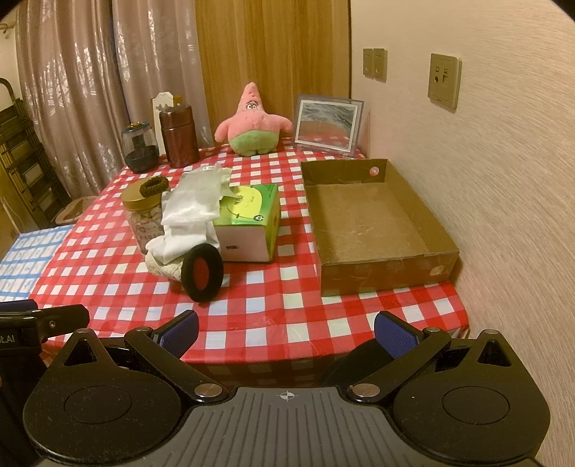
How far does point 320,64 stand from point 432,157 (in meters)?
0.580

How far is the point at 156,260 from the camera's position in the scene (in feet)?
1.223

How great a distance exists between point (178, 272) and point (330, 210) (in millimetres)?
320

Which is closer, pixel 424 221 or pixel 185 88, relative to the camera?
pixel 424 221

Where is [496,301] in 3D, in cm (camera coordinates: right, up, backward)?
(27.4, -6.9, -26.7)

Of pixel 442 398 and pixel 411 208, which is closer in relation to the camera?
pixel 442 398

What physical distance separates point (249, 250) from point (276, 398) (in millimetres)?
369

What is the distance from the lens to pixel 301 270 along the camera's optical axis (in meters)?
0.420

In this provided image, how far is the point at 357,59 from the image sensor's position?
67.4 centimetres

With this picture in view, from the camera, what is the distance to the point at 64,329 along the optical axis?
0.125 m

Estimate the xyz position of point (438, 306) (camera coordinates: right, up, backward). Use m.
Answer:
(0.222, -0.084, -0.343)

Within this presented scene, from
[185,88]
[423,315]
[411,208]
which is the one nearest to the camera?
[423,315]

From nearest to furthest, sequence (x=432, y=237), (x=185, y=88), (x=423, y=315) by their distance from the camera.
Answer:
1. (x=423, y=315)
2. (x=432, y=237)
3. (x=185, y=88)

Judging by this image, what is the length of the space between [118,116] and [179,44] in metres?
0.645

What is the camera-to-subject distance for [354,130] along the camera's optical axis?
27.37 inches

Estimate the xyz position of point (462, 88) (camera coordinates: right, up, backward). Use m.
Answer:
(0.253, 0.232, -0.273)

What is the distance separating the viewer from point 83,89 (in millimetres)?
1251

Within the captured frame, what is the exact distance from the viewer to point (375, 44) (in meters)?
0.521

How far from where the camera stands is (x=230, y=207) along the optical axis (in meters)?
0.421

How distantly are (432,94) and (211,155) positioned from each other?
703 millimetres

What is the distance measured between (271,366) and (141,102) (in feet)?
6.167

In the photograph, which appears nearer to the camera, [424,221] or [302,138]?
[424,221]

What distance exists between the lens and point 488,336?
0.258ft
